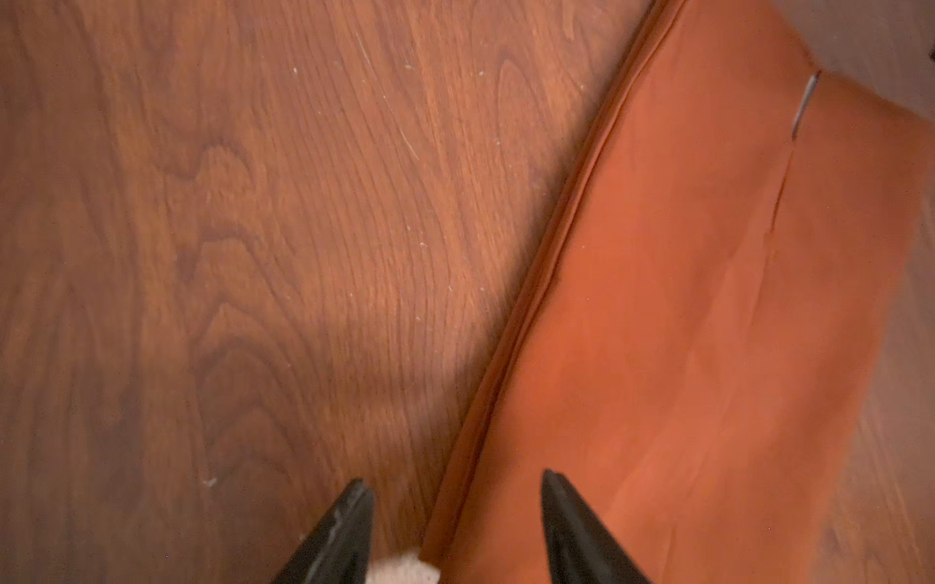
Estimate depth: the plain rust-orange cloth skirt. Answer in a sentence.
By my estimate, the plain rust-orange cloth skirt is 151 millimeters from the camera.

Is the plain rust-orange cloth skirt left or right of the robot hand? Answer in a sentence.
Horizontally, the plain rust-orange cloth skirt is offset from the gripper to the right.

